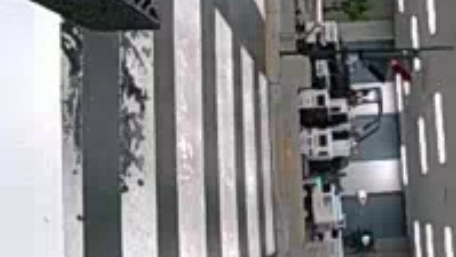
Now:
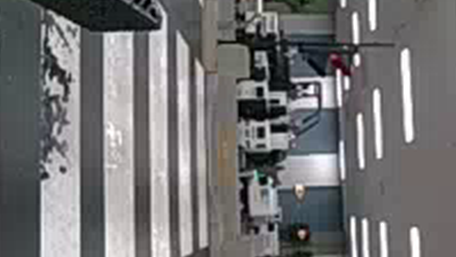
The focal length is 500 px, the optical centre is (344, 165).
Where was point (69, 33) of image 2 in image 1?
[144, 53]
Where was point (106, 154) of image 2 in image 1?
[179, 166]
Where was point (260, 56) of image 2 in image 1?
[320, 65]
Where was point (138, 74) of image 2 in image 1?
[206, 89]
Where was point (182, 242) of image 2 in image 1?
[250, 249]
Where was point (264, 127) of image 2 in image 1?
[326, 135]
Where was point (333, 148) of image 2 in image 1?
[395, 153]
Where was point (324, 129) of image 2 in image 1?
[385, 135]
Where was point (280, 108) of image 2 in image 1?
[341, 116]
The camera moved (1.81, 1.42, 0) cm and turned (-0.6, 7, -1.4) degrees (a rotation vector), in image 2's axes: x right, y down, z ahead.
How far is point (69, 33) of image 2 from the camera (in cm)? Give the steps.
In image 1: (144, 53)
Lens distortion: small
Without the rotation = (144, 53) rotated by (0.6, -7, 1.4) degrees = (72, 35)
Shift in x = 72 - 69 = 3 px, too small to triangulate
Depth by eye ~ 253.0 cm
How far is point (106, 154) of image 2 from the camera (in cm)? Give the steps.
In image 1: (179, 166)
Lens distortion: small
Without the rotation = (179, 166) rotated by (0.6, -7, 1.4) degrees = (108, 156)
Shift in x = 108 - 106 = 2 px, too small to triangulate
Depth by eye ~ 296.5 cm
